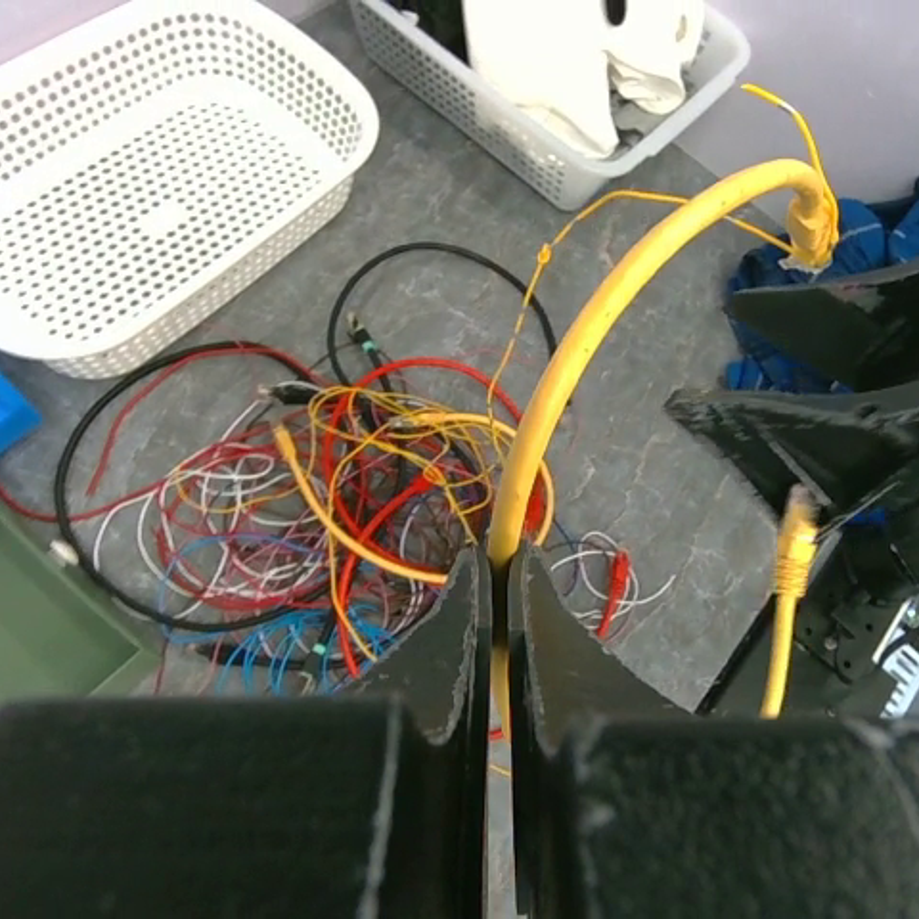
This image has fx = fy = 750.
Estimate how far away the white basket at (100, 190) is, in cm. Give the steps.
Physical size ≈ 24.9 cm
Edges: (54, 41), (205, 316)
Size in the image = √((205 − 54)² + (316 − 41)²) = 314 px
Depth = focal length × physical size ÷ size in the image = 750 × 24.9 ÷ 314 = 59.5 cm
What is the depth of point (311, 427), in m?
0.592
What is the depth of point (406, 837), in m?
0.042
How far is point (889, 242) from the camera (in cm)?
67.0
